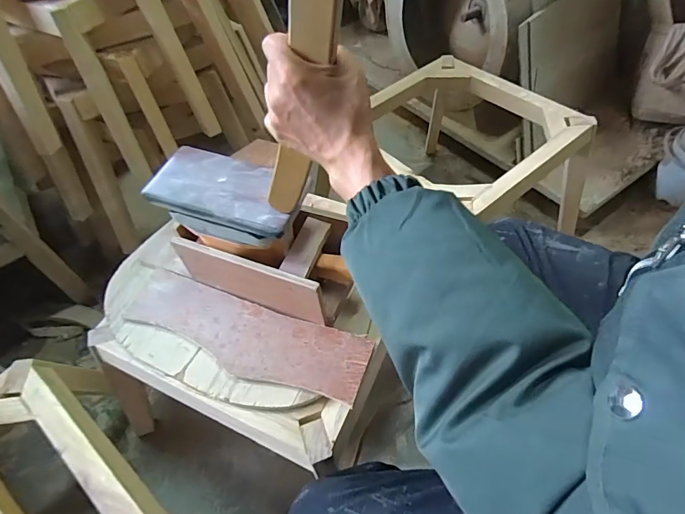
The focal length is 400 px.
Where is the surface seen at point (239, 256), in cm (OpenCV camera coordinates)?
(-14.8, -0.1, 58.1)

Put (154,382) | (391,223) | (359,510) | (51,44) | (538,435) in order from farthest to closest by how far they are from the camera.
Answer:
(51,44) → (154,382) → (359,510) → (391,223) → (538,435)

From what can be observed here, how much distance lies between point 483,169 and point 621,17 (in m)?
0.673

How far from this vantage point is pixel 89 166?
0.989 m

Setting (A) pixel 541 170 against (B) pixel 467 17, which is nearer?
(A) pixel 541 170

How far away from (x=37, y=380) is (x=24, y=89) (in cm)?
55.2

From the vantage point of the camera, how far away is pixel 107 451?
0.590 metres

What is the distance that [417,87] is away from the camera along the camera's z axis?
1099 mm

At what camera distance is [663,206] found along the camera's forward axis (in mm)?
1245

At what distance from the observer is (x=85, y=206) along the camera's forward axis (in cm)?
100.9

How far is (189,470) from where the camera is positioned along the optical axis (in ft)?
2.989

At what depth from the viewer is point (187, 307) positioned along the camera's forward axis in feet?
2.173

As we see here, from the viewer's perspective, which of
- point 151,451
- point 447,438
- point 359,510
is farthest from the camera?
point 151,451

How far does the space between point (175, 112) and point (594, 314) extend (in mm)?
966

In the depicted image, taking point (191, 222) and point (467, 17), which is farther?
point (467, 17)

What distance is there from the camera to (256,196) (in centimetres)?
54.6

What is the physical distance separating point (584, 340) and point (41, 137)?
1.009 meters

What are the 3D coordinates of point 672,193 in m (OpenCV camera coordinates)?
(0.992, -0.191, 1.212)

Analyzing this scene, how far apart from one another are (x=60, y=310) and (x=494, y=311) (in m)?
1.281

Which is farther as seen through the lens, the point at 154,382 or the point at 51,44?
the point at 51,44

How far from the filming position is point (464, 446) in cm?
22.7

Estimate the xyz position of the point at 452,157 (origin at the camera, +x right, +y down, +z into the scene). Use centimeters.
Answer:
(40.1, -36.2, 147.2)

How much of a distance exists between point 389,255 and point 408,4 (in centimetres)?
152.2
